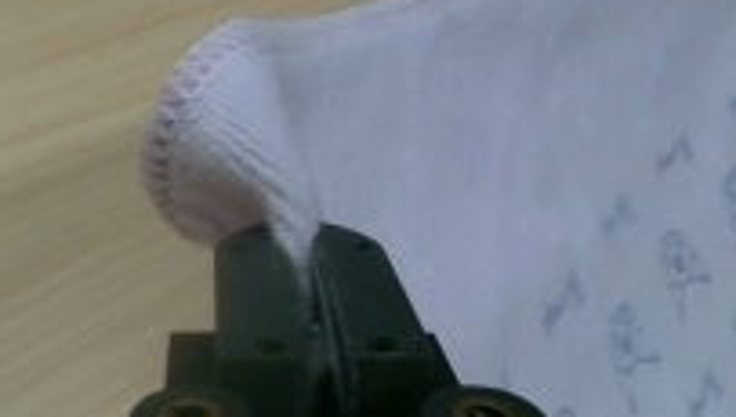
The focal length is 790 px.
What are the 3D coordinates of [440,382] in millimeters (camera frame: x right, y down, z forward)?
(7, 17, 80)

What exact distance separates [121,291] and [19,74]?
0.108 meters

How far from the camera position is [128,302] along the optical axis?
234 millimetres

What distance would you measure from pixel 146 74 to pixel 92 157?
0.058 m

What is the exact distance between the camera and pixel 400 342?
8.0cm

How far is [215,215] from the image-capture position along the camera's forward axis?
12.3cm

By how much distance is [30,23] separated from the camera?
307 millimetres

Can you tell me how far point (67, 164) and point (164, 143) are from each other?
15.8 centimetres

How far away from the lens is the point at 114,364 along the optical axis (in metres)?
0.217

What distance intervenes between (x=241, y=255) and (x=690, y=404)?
19.0 centimetres

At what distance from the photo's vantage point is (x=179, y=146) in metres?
0.120

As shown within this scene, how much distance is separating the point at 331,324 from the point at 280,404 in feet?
0.042

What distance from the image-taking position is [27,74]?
11.26 inches

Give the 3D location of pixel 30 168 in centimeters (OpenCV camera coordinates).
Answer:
(-11.5, -1.4, 25.4)

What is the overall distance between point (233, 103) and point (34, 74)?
0.203 m

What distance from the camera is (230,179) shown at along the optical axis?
11.5 cm

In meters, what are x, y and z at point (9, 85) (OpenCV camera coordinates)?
(-0.134, -0.047, 0.278)

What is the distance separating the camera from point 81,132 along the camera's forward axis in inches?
10.89
